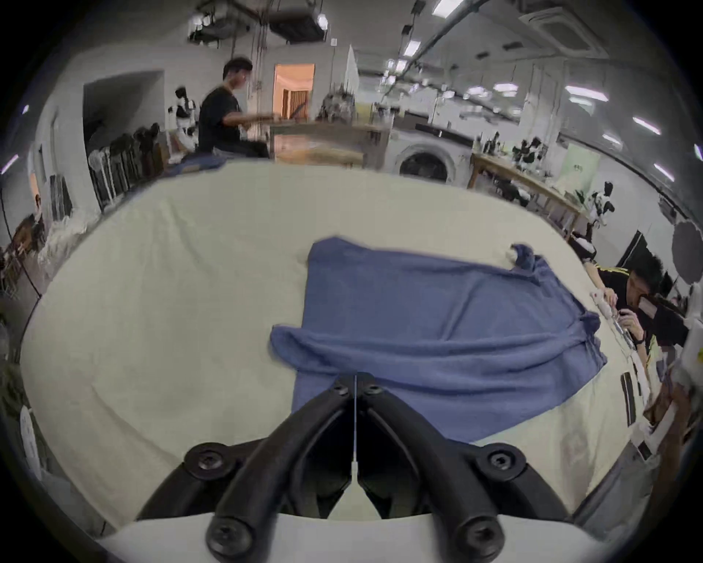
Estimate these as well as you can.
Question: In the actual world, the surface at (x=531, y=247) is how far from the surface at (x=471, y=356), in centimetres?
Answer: 56.4 cm.

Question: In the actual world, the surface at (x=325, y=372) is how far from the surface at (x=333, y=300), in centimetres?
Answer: 9.9 cm.

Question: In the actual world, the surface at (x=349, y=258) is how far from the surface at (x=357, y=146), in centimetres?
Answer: 142.9 cm.

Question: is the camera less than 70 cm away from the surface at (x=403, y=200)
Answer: Yes.

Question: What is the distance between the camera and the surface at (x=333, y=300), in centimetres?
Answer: 27.3 cm.

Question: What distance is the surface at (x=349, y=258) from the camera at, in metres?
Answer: 0.332 m.

